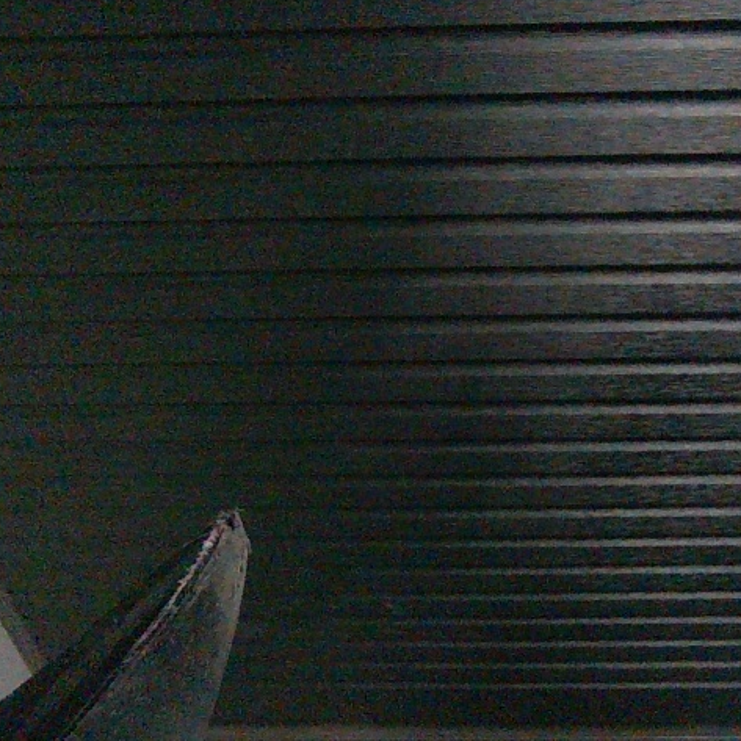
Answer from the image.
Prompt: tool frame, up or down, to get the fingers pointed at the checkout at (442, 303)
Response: Down.

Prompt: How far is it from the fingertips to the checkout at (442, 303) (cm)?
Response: Approx. 18.6 cm.

